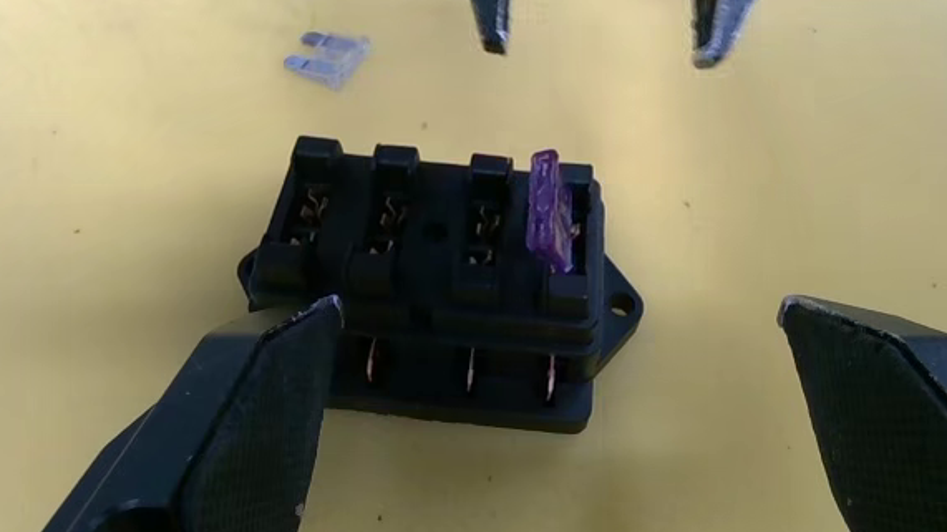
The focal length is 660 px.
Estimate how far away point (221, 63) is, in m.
0.178
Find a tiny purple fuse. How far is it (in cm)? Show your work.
Location: (549, 229)
Edges: (548, 149), (548, 264)
Size in pixels = 264 - 149 = 115 px
Actual size ~ 2.1 cm
Distance = focal length * actual size / size in pixels = 660 * 2.1 / 115 = 12.1 cm
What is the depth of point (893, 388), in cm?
7.4
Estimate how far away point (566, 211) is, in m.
0.121
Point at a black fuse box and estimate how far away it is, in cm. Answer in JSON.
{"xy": [465, 330], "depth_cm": 11.6}
